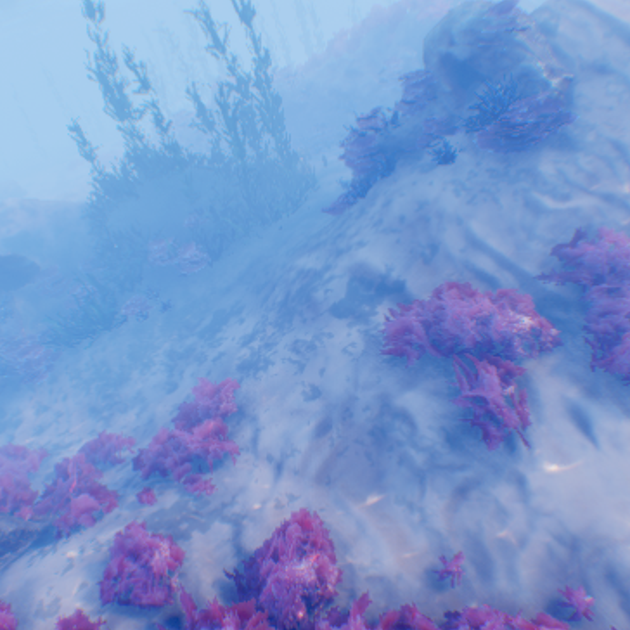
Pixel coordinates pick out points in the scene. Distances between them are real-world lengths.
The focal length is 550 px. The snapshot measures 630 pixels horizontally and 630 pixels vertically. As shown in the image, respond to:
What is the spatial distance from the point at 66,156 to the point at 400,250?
4997 centimetres

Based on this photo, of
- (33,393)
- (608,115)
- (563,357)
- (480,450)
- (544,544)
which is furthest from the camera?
(33,393)

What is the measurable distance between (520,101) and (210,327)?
9.19 meters

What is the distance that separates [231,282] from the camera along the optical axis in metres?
16.7

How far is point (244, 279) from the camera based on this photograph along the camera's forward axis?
1633 cm

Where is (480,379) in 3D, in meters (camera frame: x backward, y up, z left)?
(-8.48, -1.00, -2.45)

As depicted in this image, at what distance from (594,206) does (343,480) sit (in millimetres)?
6609

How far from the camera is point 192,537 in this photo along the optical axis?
7892mm

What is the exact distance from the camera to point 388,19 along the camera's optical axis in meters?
25.1

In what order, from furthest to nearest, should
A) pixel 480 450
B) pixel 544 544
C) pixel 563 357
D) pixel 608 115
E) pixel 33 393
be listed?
pixel 33 393 > pixel 608 115 > pixel 563 357 > pixel 480 450 > pixel 544 544

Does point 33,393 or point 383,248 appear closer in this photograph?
point 383,248

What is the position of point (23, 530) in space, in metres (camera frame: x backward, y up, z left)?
(-9.27, -3.81, 5.16)

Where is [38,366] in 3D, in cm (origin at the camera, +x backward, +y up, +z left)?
(-1664, -162, 863)

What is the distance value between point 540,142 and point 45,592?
11.5m

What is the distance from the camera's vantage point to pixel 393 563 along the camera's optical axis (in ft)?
24.0

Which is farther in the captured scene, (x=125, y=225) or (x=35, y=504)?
(x=125, y=225)

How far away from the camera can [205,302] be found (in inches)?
656

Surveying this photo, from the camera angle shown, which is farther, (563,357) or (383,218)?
(383,218)

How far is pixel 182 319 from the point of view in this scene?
1652 centimetres

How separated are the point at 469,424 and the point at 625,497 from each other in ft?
7.00

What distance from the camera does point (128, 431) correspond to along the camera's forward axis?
13.1 meters

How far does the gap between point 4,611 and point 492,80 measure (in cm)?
1281

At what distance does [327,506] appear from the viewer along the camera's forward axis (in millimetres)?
8296
